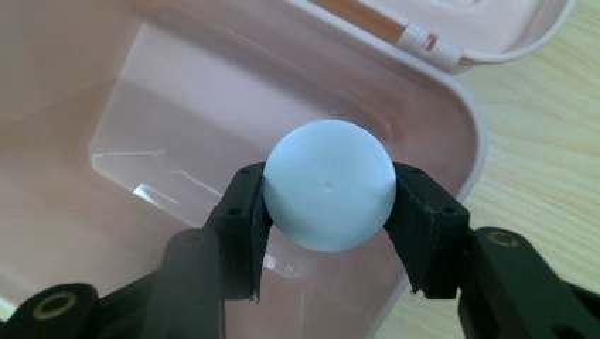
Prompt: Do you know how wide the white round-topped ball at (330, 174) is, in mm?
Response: About 37mm across.

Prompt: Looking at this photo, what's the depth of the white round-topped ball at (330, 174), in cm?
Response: Maybe 8.3cm.

